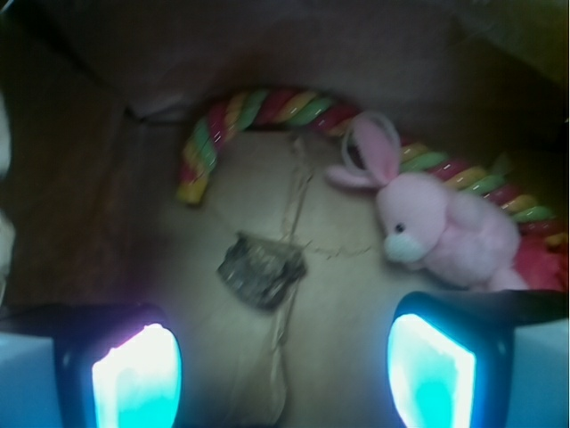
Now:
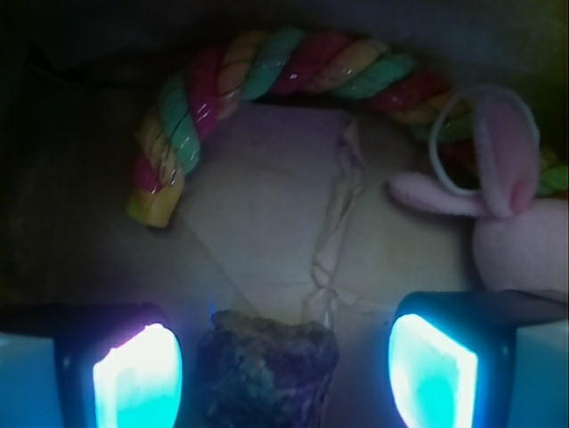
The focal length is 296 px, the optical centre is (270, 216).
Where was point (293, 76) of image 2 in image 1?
[264, 114]
